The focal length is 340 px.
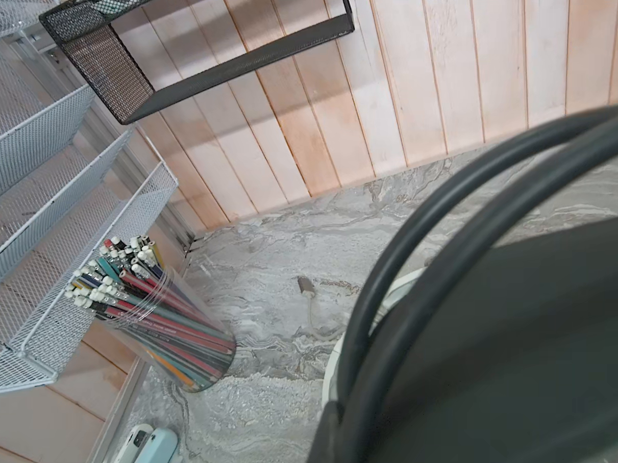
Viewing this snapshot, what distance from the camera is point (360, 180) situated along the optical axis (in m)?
0.665

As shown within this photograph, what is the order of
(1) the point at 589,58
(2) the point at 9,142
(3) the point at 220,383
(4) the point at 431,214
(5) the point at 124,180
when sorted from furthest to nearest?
1. (5) the point at 124,180
2. (1) the point at 589,58
3. (3) the point at 220,383
4. (2) the point at 9,142
5. (4) the point at 431,214

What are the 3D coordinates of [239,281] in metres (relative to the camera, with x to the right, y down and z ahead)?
(-0.109, 0.075, 0.579)

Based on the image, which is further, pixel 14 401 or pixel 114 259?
pixel 14 401

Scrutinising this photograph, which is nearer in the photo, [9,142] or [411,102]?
[9,142]

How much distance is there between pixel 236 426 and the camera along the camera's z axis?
0.401m

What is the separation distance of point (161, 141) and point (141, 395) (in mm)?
401

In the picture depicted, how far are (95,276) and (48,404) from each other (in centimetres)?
22.4

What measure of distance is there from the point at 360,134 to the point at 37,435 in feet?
1.974

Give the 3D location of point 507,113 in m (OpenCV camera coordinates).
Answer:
(0.354, -0.195, 0.567)

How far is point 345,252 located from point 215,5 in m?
0.395

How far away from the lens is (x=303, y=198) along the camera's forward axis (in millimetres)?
709

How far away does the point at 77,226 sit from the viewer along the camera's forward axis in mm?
567

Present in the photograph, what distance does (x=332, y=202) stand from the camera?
0.625m

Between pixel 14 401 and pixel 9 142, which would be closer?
pixel 9 142

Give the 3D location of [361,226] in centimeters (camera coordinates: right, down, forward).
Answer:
(8.7, -0.7, 54.9)

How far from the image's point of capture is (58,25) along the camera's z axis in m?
0.421

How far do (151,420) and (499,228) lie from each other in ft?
1.668

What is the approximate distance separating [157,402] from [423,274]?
50.1cm

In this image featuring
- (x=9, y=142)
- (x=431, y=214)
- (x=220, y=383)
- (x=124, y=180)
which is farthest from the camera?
(x=124, y=180)

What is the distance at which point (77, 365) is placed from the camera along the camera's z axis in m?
0.534

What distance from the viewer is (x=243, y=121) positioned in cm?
62.8

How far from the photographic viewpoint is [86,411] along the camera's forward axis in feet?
1.738
